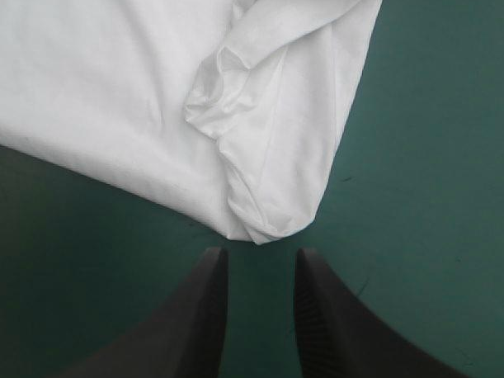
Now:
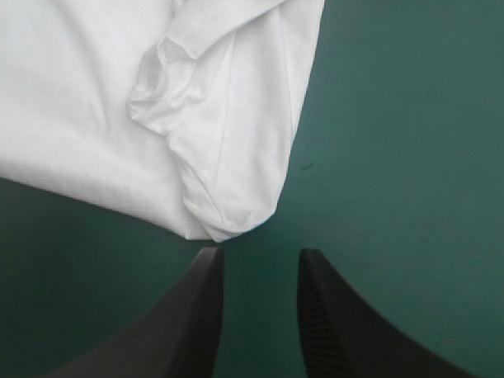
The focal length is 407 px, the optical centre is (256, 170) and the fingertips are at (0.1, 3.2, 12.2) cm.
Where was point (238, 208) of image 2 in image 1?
[279, 213]
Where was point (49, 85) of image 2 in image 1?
[111, 84]
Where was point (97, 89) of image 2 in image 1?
[156, 91]
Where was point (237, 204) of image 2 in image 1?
[279, 209]
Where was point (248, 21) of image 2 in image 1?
[302, 35]
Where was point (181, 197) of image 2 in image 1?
[227, 198]
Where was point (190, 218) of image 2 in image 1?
[233, 219]
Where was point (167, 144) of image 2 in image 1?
[217, 147]
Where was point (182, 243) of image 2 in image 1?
[222, 242]
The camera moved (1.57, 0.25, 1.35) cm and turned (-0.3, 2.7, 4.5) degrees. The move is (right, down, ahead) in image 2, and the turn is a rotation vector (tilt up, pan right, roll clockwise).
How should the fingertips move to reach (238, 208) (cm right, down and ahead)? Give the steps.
Same point in image 1: (279, 213)
Lens distortion: small
With the camera's turn undone = (279, 213) rotated by (0.3, -2.7, -4.5) degrees = (263, 210)
Shift in x = 263 - 238 = 25 px
Pixels from centre = 263 - 256 = 7 px
Depth = (focal length · move right - pixels from centre · move ahead) / shift = (407 · 1.57 - 7 · 1.35) / 25 = (638.99 - 9.45) / 25 = 629.54 / 25 = 25.2 cm
Right of the camera = (x - centre x) · depth / focal length = (238 - 256) · 25.2 / 407 = -1.1 cm
Down from the camera = (y - centre y) · depth / focal length = (208 - 170) · 25.2 / 407 = 2.4 cm
Offset = (right, down, depth) - fingertips = (-1.1, 2.4, 25.2) - (0.1, 3.2, 12.2) = (-1.2, -0.8, 13.0) cm
Would the fingertips close on that exact spot? no
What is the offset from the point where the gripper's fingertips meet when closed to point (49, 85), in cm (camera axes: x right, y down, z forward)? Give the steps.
Same point in image 1: (111, 84)
Lens distortion: small
With the camera's turn undone = (111, 84) rotated by (0.3, -2.7, -4.5) degrees = (82, 93)
Shift in x = 82 - 49 = 33 px
Pixels from centre = 82 - 256 = -174 px
Depth = (focal length · move right - pixels from centre · move ahead) / shift = (407 · 1.57 - (-174) · 1.35) / 33 = (638.99 - (-234.9)) / 33 = 873.89 / 33 = 26.5 cm
Right of the camera = (x - centre x) · depth / focal length = (49 - 256) · 26.5 / 407 = -13.5 cm
Down from the camera = (y - centre y) · depth / focal length = (85 - 170) · 26.5 / 407 = -5.5 cm
Offset = (right, down, depth) - fingertips = (-13.5, -5.5, 26.5) - (0.1, 3.2, 12.2) = (-13.6, -8.7, 14.3) cm
Would the fingertips close on that exact spot? no
